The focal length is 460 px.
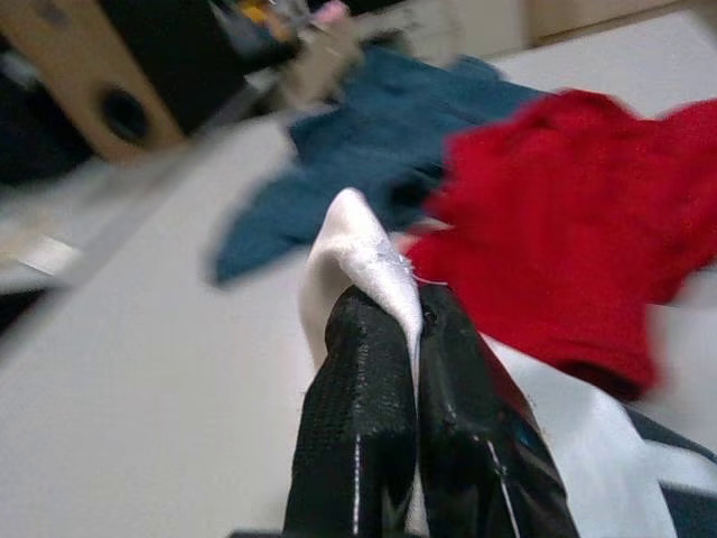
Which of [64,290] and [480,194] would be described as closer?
[480,194]

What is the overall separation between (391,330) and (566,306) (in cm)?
18.5

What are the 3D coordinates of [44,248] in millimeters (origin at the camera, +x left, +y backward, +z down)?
(423, -609, -30)

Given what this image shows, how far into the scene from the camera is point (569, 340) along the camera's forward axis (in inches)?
8.15

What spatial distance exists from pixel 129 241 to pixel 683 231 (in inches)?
21.31

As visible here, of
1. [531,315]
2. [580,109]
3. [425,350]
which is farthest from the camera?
[580,109]

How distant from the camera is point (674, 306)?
24.6 centimetres

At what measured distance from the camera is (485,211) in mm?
263

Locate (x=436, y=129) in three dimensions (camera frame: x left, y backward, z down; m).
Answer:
(-0.071, -0.409, -0.128)

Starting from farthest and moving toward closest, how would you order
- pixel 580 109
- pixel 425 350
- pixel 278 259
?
1. pixel 278 259
2. pixel 580 109
3. pixel 425 350

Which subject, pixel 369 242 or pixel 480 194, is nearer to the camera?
pixel 369 242

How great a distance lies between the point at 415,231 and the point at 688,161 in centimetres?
17.7

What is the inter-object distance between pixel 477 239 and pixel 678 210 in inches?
4.91

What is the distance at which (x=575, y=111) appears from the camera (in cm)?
31.3

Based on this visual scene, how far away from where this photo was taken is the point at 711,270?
256 millimetres

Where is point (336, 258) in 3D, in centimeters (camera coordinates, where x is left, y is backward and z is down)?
(0.4, -9.0, -0.2)

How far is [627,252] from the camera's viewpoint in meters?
0.242

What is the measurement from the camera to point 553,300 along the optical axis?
0.755ft

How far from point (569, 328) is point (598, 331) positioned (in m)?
0.013

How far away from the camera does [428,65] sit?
45.4cm

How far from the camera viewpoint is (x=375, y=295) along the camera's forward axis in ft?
0.251

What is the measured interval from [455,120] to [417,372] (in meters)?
0.384

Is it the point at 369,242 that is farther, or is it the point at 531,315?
the point at 531,315
